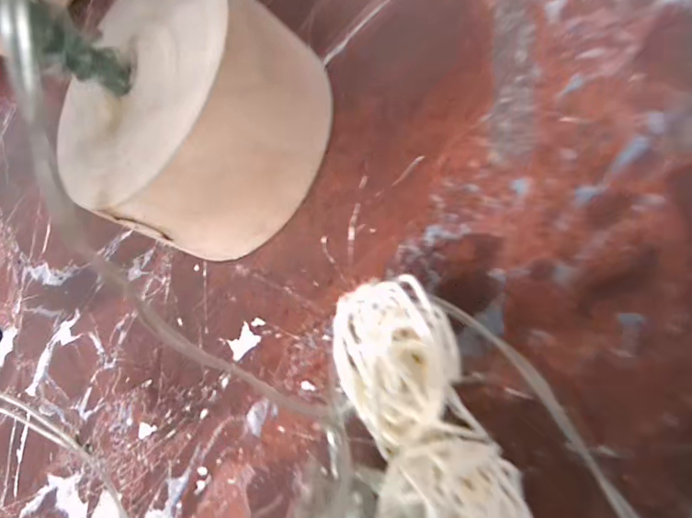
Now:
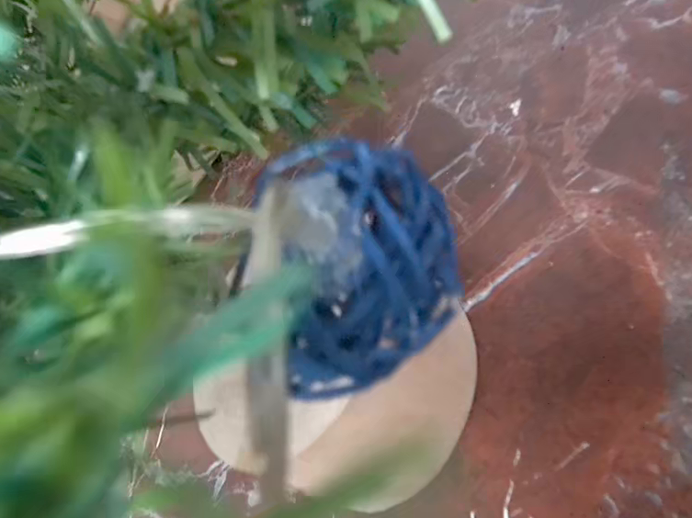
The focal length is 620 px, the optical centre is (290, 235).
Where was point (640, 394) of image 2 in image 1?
[468, 104]
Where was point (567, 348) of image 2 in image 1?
[410, 78]
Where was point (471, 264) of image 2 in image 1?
[331, 19]
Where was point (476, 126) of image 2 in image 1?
out of view
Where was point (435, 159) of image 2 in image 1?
out of view
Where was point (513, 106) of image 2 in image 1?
out of view
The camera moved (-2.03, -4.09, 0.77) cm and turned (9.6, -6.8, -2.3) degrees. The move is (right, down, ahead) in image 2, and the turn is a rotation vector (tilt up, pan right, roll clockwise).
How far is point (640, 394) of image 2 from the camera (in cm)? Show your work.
In image 1: (468, 104)
Lens distortion: small, but non-square pixels can throw off triangulation
Depth by eye ≈ 15.9 cm
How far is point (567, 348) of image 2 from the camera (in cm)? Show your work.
In image 1: (410, 78)
Lens distortion: small, but non-square pixels can throw off triangulation
Depth by eye ≈ 17.7 cm
